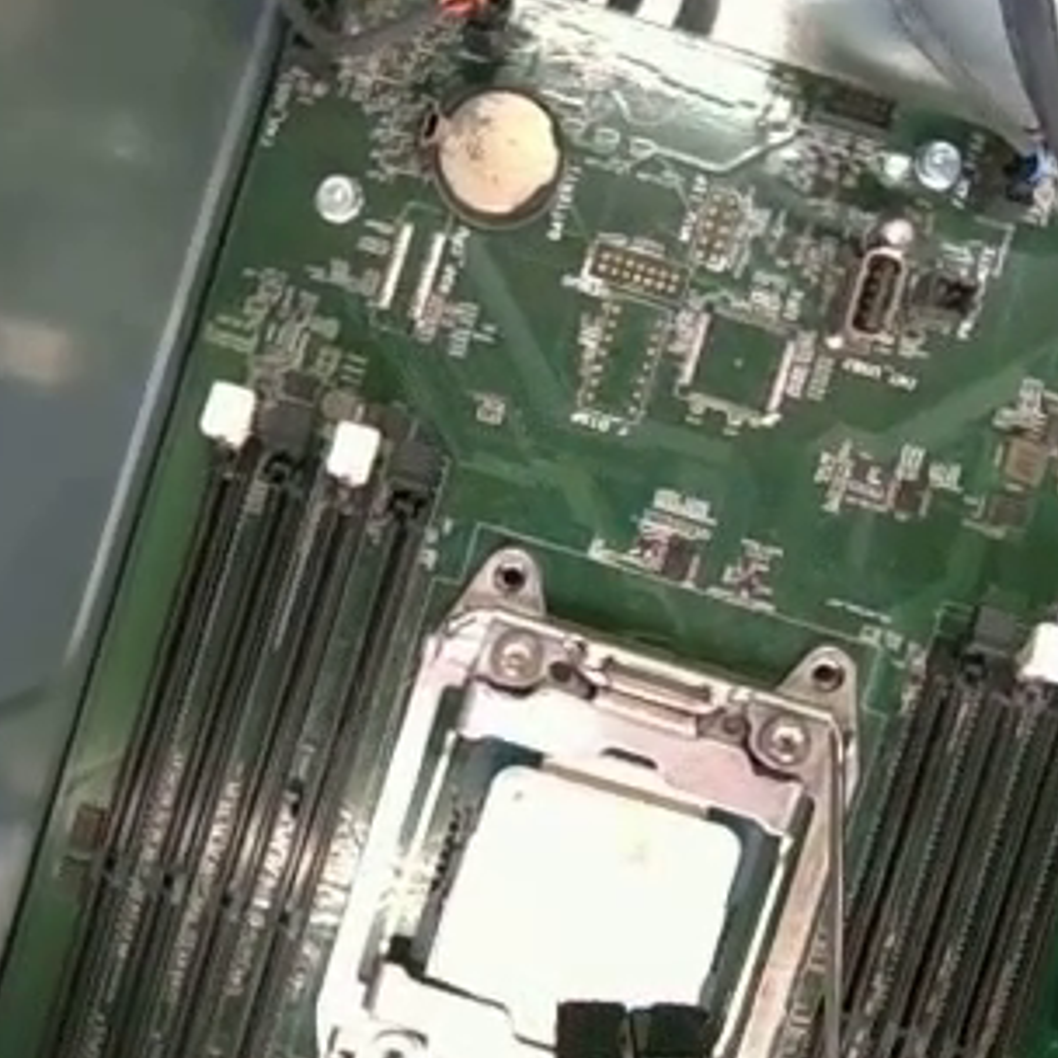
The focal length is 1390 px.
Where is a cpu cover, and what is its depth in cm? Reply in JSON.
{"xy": [631, 715], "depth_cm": 22.7}
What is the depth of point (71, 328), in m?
0.186
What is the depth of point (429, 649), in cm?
22.8
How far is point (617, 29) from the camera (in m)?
0.232
